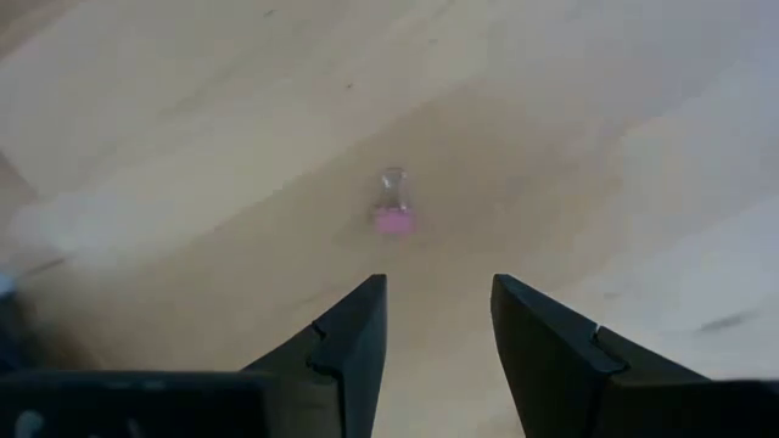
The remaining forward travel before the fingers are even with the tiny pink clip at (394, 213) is 6.6 cm.
